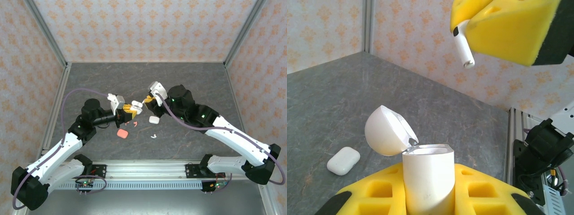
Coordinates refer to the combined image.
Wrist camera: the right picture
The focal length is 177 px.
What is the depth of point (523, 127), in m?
0.633
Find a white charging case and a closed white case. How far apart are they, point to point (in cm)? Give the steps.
White charging case: pixel (428, 177), depth ≈ 6.2 cm
Closed white case: pixel (343, 160), depth ≈ 34.5 cm
Difference across the image ≈ 18.5 cm
Depth difference = 34.5 − 6.2 = 28.3 cm
Distance = √(difference across the image² + depth difference²) = √(18.5² + 28.3²) = 33.8 cm
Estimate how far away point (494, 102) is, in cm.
75.2
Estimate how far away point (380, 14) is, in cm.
76.6
